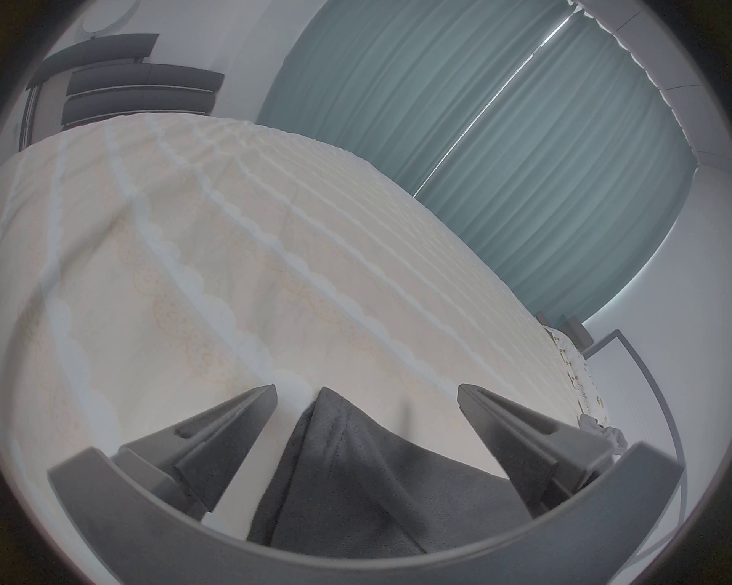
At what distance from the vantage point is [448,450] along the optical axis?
0.112 metres

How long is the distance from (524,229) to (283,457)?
1574 millimetres

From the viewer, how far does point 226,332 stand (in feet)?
0.291

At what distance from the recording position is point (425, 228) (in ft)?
1.842

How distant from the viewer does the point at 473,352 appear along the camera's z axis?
0.225 metres

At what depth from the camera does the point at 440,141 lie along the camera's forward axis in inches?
40.10

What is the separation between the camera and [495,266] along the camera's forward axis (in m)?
1.256

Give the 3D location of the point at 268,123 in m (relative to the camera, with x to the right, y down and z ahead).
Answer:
(-0.861, -1.535, 1.336)

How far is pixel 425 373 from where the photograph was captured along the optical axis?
6.04 inches

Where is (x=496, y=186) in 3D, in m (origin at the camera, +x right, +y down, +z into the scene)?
(0.844, -0.683, 1.024)

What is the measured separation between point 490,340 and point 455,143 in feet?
4.231

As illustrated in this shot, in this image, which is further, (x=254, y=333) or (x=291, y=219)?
(x=291, y=219)

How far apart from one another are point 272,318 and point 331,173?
408mm

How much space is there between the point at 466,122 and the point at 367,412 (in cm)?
151.9

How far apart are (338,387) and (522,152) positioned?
1.558 meters

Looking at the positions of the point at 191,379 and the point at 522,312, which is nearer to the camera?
the point at 191,379

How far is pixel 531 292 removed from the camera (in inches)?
48.59

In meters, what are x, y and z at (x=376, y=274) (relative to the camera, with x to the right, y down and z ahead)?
(0.013, -0.020, 0.212)

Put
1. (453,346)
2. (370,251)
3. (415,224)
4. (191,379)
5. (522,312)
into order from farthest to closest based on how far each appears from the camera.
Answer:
(522,312)
(415,224)
(370,251)
(453,346)
(191,379)

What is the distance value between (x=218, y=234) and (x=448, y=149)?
1.408m

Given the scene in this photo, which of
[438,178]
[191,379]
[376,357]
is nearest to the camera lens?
[191,379]

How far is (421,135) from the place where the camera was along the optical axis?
1.041 meters

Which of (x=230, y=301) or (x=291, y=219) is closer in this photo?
(x=230, y=301)
